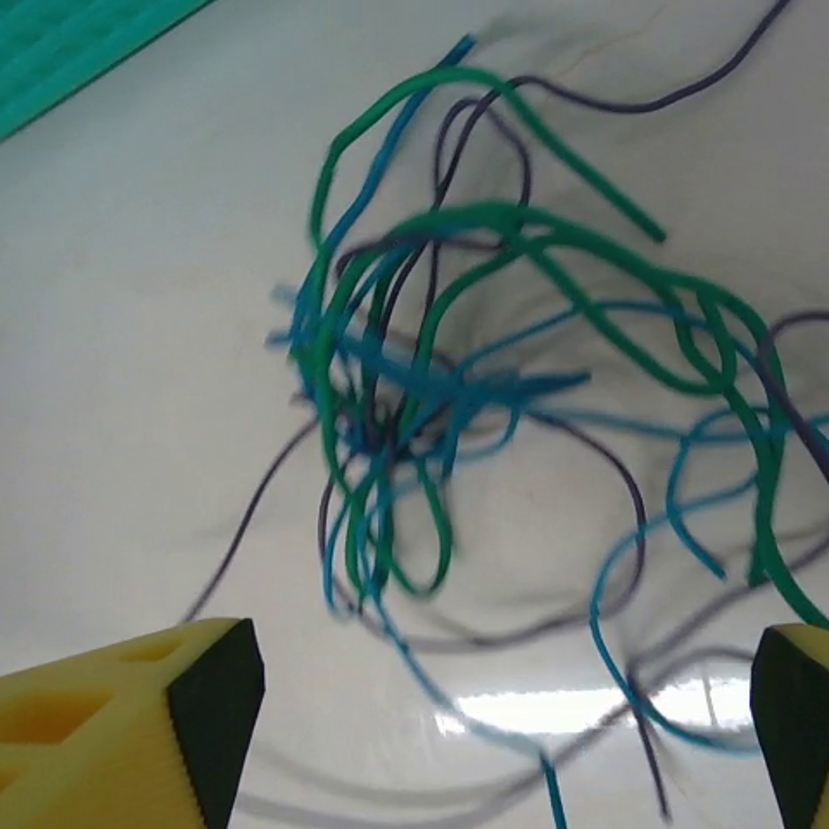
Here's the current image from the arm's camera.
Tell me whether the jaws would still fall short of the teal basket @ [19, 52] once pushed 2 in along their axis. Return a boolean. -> true
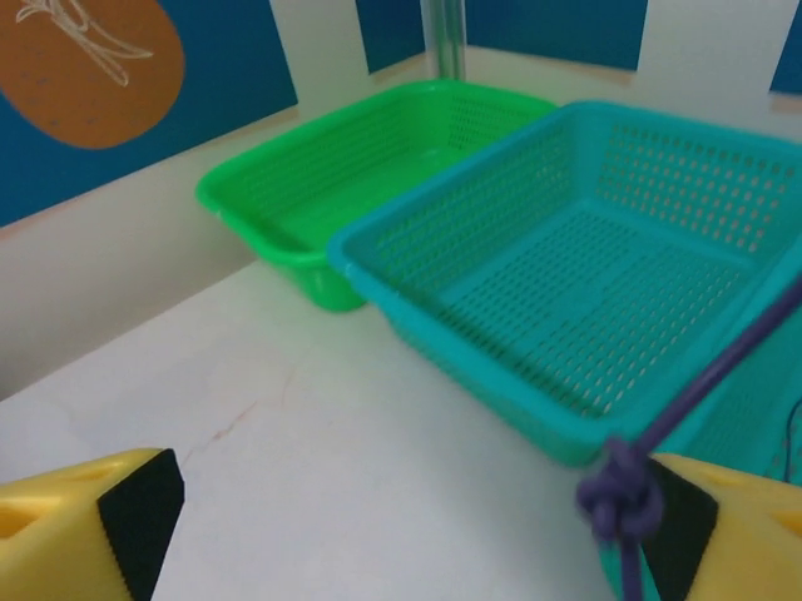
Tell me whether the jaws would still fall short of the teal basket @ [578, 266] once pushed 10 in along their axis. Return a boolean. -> true
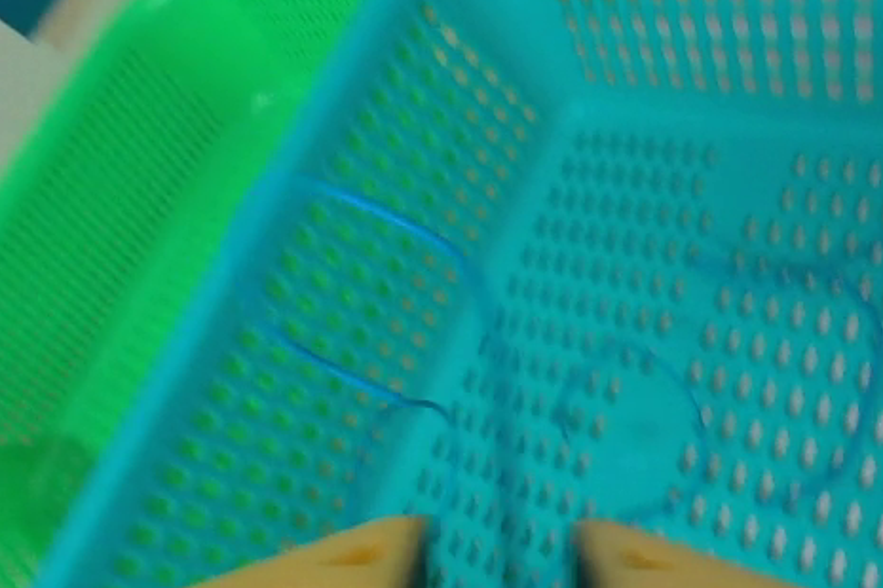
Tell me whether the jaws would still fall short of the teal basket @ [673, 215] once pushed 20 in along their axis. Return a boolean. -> false
